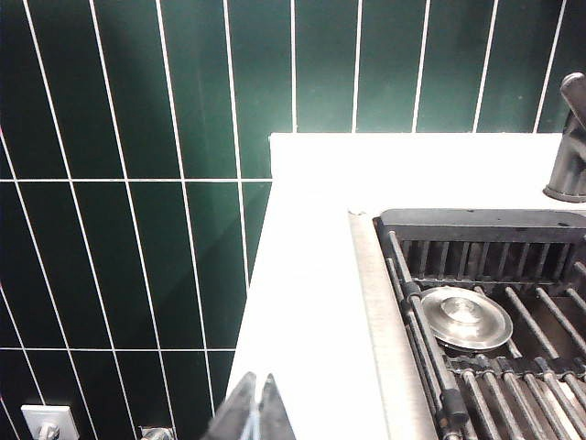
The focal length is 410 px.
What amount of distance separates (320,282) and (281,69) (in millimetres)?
296

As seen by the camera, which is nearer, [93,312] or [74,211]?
[74,211]

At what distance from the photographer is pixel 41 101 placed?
0.53 m

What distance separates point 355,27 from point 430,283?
306 mm

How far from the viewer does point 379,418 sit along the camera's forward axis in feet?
0.71

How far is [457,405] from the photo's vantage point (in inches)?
9.04

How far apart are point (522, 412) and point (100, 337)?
2.057 ft

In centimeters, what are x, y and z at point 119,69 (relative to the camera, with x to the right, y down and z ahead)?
(-22.2, -18.6, 51.2)

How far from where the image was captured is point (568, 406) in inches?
12.00

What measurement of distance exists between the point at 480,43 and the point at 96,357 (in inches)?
29.23

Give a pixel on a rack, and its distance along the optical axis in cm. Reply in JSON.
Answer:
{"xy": [494, 366], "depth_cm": 33.9}

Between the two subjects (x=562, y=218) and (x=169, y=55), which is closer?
(x=562, y=218)

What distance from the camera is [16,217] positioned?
0.60 meters

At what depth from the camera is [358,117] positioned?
535 millimetres

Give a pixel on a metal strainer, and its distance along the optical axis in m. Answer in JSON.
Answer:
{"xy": [465, 317], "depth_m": 0.374}

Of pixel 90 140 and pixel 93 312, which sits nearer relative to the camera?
pixel 90 140

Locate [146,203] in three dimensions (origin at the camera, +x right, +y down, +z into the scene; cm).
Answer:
(-21.8, -2.4, 58.7)

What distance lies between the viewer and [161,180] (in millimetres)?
572

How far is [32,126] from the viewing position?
1.784 feet
